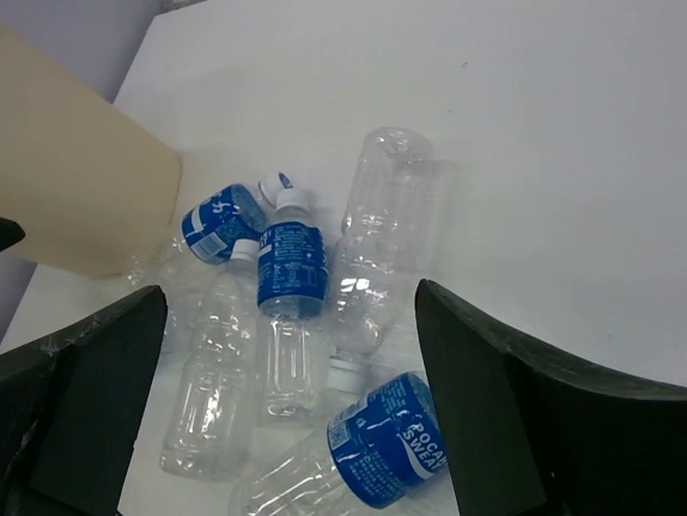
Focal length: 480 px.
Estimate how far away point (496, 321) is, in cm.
10.8
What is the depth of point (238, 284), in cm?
49.3
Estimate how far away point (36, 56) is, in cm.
47.1
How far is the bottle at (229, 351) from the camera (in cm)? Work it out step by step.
True span ≈ 22.2 cm
Endpoints: (198, 478), (256, 243)
Span in pixels = √((256 − 198)² + (478 − 243)²) = 242 px
Depth = focal length × true span ÷ span in pixels = 480 × 22.2 ÷ 242 = 44.0 cm
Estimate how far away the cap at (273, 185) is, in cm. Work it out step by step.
True span ≈ 3.1 cm
Endpoints: (263, 196), (285, 174)
Span in pixels = √((285 − 263)² + (196 − 174)²) = 31 px
Depth = focal length × true span ÷ span in pixels = 480 × 3.1 ÷ 31 = 48.0 cm
